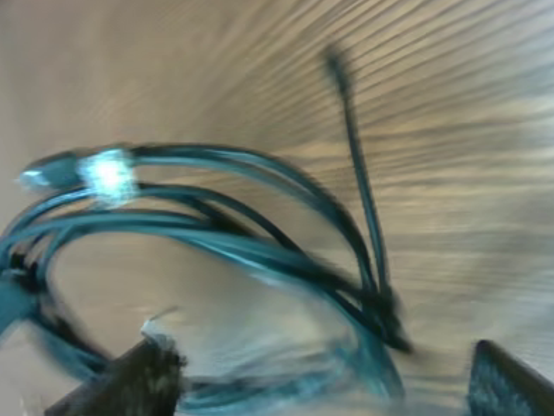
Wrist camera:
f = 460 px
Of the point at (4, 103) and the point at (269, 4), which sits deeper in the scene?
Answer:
point at (4, 103)
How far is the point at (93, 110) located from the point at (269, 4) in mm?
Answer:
396
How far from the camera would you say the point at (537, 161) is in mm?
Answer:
220
